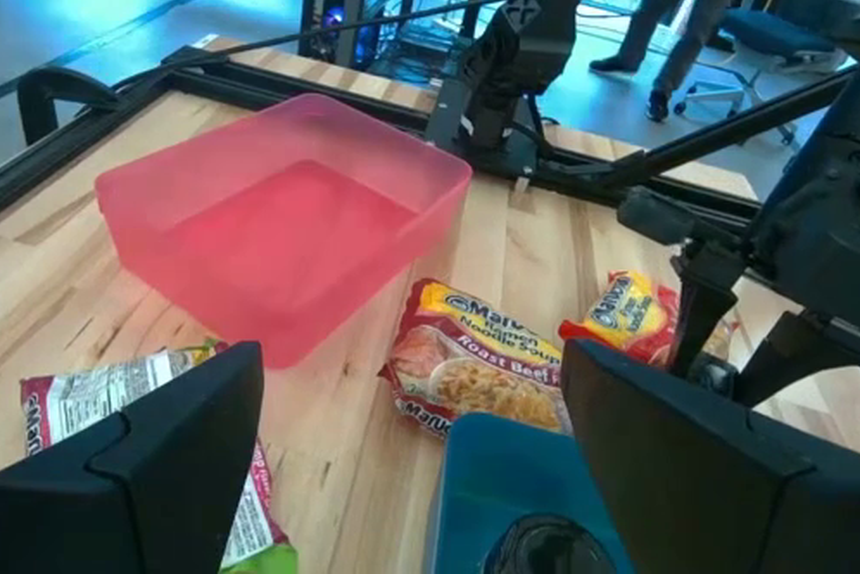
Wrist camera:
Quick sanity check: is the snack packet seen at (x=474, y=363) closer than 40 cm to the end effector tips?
Yes
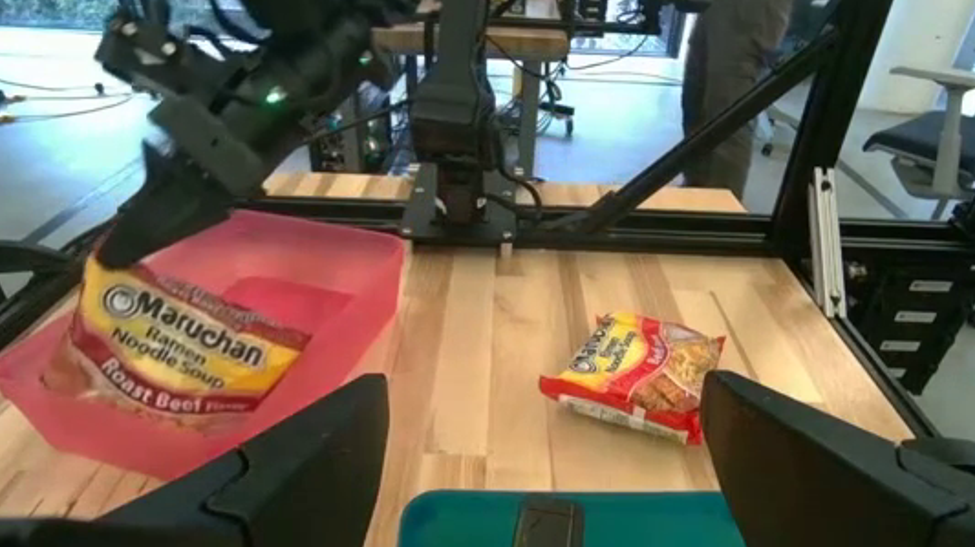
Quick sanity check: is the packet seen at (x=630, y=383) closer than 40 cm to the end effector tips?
Yes
